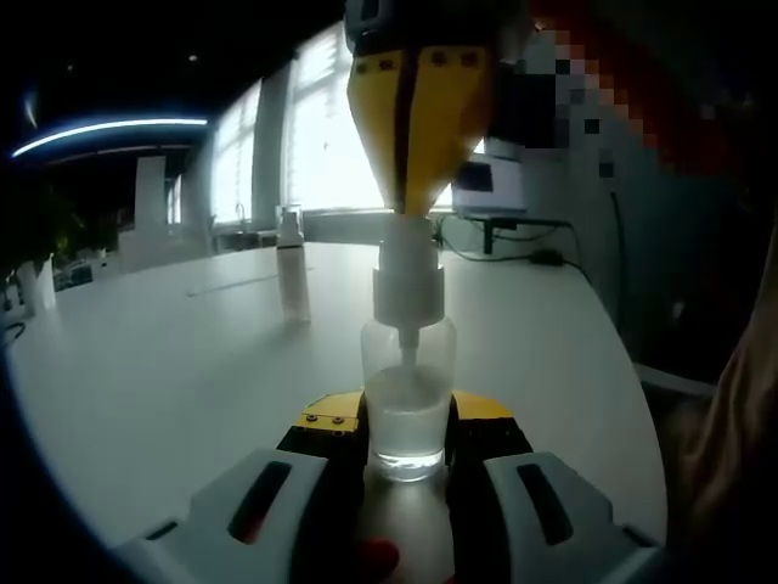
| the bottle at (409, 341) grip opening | 3 centimetres. |
